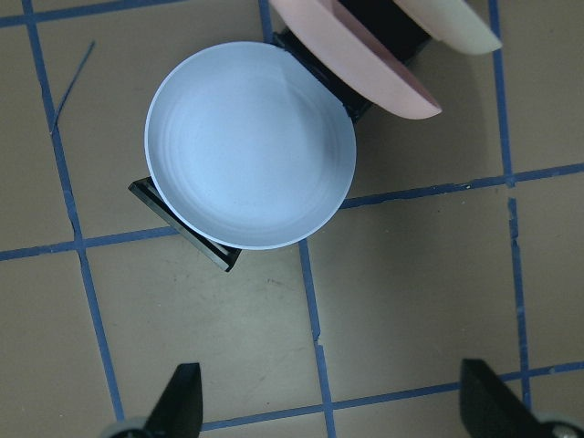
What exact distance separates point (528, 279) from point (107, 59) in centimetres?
53.1

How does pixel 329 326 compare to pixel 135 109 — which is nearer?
pixel 135 109

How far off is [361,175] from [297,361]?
0.755ft

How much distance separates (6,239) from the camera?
1.525ft

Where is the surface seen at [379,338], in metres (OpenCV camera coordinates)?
(0.100, 0.140, 0.500)

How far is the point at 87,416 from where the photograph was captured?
1.636ft

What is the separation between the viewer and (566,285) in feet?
1.64

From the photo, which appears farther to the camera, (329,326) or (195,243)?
(329,326)

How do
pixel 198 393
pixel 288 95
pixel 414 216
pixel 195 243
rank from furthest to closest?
pixel 414 216 → pixel 288 95 → pixel 195 243 → pixel 198 393

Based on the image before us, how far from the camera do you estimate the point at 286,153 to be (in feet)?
1.47

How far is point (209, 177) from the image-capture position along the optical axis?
433 mm

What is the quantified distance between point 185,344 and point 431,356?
0.952 feet

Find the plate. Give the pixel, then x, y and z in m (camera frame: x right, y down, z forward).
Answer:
[251, 144], at (-0.045, -0.080, 0.444)

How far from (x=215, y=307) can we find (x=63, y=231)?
0.614ft

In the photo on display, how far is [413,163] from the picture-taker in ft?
1.55

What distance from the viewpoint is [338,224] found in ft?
1.57

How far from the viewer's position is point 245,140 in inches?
17.43

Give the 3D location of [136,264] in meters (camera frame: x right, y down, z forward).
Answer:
(-0.177, 0.049, 0.475)
